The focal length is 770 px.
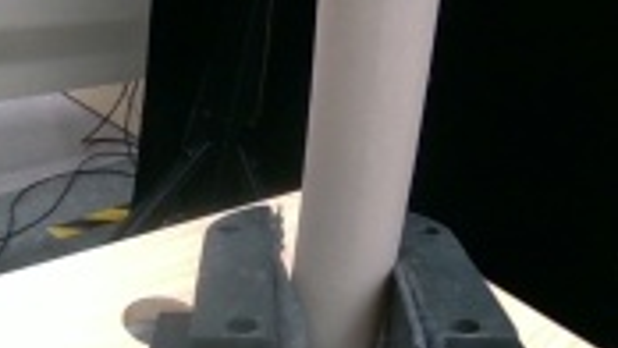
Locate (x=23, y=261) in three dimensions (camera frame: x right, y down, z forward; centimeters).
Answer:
(-60.1, 18.3, 157.0)

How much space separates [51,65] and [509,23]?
938 millimetres

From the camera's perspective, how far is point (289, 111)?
1480 millimetres

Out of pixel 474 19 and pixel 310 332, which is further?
pixel 474 19

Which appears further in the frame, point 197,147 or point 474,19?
point 197,147

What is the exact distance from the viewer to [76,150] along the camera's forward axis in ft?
6.368

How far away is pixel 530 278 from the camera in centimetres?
126.7

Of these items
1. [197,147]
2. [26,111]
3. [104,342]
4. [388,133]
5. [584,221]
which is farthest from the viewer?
[26,111]

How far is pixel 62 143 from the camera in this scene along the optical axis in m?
1.903

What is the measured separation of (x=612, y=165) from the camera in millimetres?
1156

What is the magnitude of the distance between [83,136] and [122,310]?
5.156 feet

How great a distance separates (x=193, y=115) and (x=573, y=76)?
692mm

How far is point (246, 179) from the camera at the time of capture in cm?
150.4

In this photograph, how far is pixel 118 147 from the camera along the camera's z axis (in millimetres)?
2013

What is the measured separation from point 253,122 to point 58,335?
3.658 feet

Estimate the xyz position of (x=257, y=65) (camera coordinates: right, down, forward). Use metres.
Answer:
(-0.099, -0.202, 1.462)

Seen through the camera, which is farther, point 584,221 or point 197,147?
point 197,147

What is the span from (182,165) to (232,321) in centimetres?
142.5

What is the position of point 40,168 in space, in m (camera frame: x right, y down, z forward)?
(-0.668, -0.013, 1.876)

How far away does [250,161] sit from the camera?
1524 mm

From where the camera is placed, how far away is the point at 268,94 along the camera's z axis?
4.879 ft

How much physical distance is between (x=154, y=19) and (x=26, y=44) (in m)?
0.377

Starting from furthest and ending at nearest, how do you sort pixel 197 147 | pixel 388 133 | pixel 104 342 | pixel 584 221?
pixel 197 147, pixel 584 221, pixel 104 342, pixel 388 133
